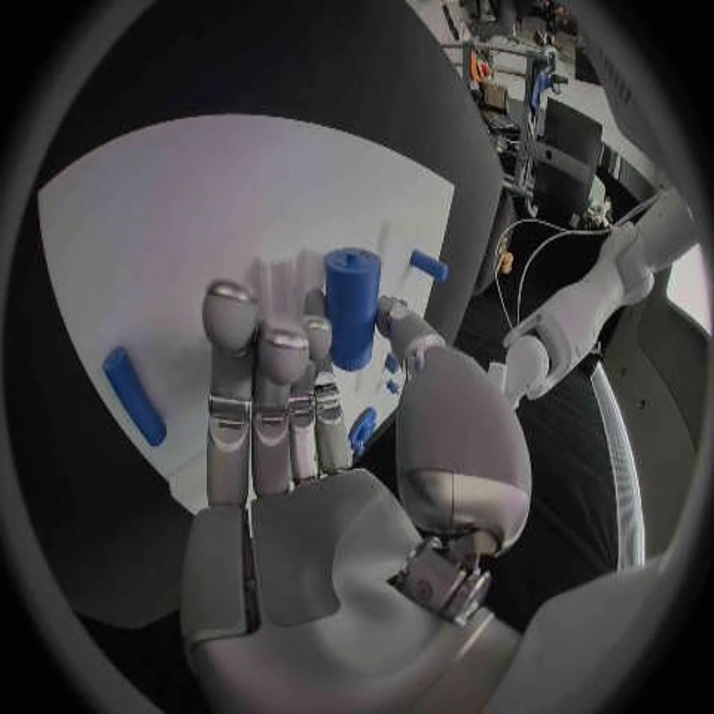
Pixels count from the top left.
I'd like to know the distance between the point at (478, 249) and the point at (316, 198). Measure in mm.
545 mm
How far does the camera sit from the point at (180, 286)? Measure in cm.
7.9 cm
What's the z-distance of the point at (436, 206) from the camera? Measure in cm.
21.2 cm
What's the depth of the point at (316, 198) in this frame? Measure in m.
0.112 m
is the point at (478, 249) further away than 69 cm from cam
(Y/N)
N
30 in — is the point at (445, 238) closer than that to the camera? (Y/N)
Y
